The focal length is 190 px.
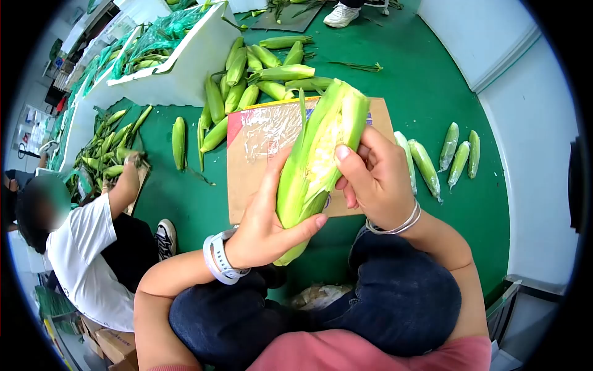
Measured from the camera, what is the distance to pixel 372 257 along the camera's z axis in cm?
42.4

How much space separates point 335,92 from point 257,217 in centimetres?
14.1

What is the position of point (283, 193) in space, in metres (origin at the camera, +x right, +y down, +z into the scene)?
(-0.011, 0.008, 0.191)

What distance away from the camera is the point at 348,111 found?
0.153 m

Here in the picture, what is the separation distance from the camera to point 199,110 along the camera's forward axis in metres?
0.713

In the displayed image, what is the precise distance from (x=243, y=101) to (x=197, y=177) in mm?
340

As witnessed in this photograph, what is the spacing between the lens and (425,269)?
173mm

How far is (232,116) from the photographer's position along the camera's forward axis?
47.3cm

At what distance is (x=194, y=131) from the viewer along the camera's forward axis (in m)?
0.705

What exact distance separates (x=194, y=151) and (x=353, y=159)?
71.8cm

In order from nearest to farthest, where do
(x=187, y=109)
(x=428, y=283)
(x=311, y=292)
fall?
(x=428, y=283), (x=311, y=292), (x=187, y=109)

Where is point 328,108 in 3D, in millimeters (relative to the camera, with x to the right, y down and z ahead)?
(30, -67, 154)

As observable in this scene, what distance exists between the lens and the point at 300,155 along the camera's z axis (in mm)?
169

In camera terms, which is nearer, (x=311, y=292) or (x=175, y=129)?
(x=311, y=292)

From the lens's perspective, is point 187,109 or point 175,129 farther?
point 187,109

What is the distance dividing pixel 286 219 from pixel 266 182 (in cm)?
4.3

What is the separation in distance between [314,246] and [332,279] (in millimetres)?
135

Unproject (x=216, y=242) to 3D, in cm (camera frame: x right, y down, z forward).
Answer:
(-9.3, 6.8, 20.6)

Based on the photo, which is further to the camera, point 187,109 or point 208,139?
point 187,109

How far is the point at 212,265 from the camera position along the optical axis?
0.197 metres

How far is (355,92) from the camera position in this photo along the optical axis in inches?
5.69

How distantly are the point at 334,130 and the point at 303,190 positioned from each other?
0.205 ft

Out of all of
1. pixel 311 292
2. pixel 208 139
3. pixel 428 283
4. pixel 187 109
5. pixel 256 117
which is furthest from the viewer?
pixel 187 109
